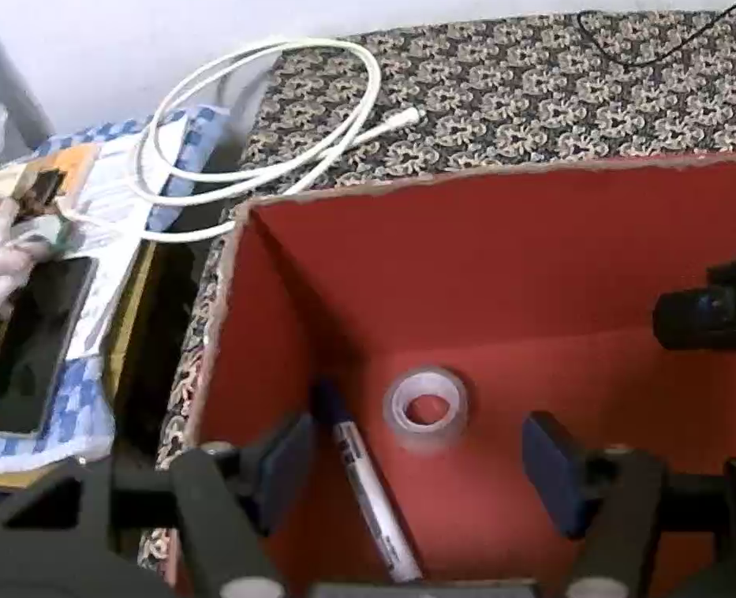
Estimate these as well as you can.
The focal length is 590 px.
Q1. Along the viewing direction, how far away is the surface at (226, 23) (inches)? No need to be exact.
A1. about 24 in

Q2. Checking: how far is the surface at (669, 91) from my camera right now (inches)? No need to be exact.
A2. about 18 in

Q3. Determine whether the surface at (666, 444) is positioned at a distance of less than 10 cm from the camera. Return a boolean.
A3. false

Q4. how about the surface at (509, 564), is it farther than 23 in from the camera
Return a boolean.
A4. false

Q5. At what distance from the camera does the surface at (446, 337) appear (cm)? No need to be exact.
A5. about 33 cm

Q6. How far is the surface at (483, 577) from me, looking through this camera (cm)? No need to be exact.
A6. about 26 cm

